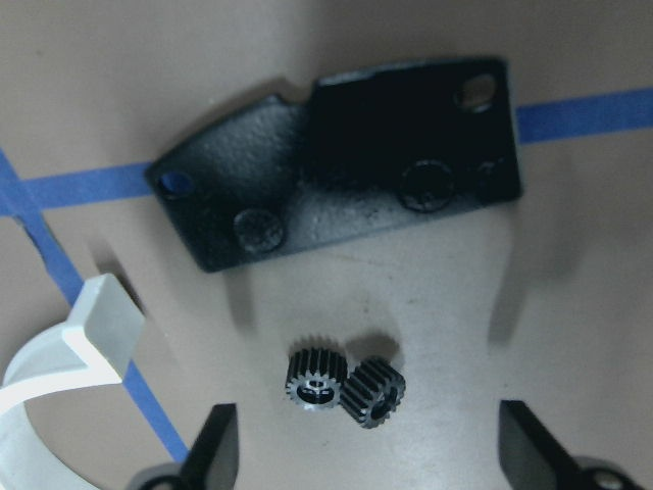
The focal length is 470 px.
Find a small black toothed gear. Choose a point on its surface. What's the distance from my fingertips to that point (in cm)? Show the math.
Where the fingertips would meet: pixel (365, 416), depth: about 16.0 cm
Small black toothed gear: pixel (372, 390), depth: about 15.6 cm
Ahead = object depth - fingertip depth = 15.6 - 16.0 = -0.4 cm
Right of the fingertips: about 0.2 cm
Down from the fingertips: about -1.0 cm
Straight-line distance = sqrt(ahead^2 + right^2 + down^2) = sqrt((-0.4)^2 + 0.2^2 + (-1.0)^2) = 1.1 cm
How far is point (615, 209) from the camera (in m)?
0.13
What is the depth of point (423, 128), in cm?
10.6
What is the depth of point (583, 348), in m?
0.16
